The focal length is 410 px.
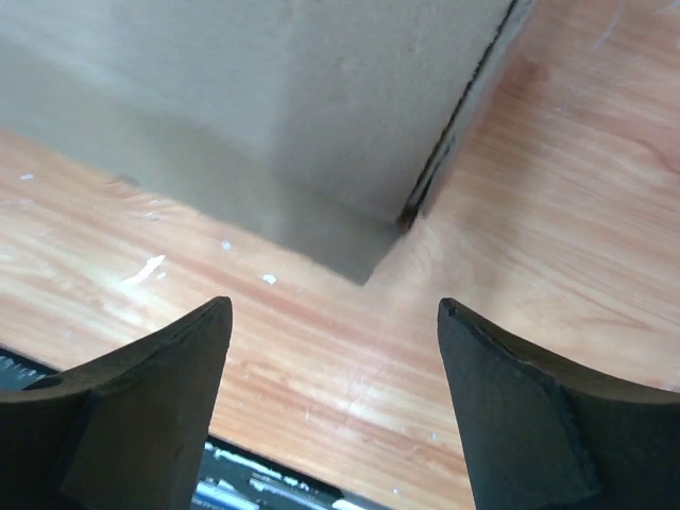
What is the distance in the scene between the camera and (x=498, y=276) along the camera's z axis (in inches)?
6.97

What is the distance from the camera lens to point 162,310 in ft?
0.753

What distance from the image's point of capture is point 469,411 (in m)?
0.116

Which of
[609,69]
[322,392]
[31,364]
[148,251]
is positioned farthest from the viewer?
[31,364]

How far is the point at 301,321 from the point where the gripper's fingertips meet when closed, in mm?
65

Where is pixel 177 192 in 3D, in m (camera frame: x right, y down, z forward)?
(-0.073, -0.028, 0.190)

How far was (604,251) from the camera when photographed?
16.2 cm

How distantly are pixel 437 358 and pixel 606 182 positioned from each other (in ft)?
0.351

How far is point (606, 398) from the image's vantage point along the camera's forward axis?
6.1 centimetres

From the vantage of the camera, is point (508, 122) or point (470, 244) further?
point (470, 244)

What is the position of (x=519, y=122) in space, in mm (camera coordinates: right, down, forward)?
(65, -47, 148)

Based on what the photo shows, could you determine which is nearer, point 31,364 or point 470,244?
point 470,244

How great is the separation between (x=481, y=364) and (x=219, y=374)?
0.083 meters

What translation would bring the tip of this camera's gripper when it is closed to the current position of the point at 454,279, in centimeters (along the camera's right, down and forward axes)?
(5.8, -0.7, 3.3)

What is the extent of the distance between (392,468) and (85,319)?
0.206m

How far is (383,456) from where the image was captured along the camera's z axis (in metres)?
0.246

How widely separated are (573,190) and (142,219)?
0.191 meters

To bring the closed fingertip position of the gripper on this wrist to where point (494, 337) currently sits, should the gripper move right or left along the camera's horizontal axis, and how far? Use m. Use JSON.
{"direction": "right", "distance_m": 0.046}

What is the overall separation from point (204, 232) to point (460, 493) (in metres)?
0.214

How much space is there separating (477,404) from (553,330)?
0.313 feet

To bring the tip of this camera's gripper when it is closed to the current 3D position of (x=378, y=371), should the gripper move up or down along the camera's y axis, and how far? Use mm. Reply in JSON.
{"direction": "down", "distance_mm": 43}

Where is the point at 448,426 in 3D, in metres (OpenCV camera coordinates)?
(0.061, 0.095, 0.224)

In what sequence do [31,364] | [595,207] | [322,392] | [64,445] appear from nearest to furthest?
[64,445]
[595,207]
[322,392]
[31,364]

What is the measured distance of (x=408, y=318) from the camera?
0.197 m

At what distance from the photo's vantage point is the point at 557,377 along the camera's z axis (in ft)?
0.254

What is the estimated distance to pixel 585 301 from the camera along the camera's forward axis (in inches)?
6.84

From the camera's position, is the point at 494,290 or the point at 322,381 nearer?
the point at 494,290
